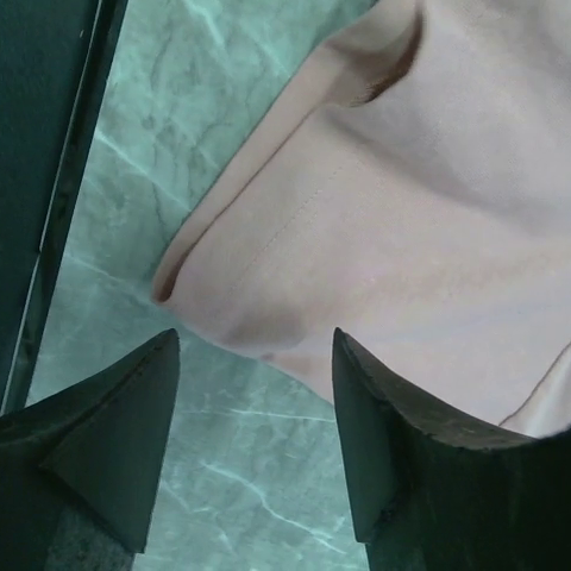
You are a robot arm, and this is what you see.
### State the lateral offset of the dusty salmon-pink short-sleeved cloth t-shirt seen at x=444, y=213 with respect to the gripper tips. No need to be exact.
I'd say 0.07 m right.

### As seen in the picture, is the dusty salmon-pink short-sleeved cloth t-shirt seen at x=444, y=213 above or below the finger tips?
In the picture, the dusty salmon-pink short-sleeved cloth t-shirt seen at x=444, y=213 is above the finger tips.

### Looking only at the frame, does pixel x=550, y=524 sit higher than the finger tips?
No.

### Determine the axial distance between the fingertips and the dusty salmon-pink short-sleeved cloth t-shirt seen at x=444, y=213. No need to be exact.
The dusty salmon-pink short-sleeved cloth t-shirt seen at x=444, y=213: 0.05 m.

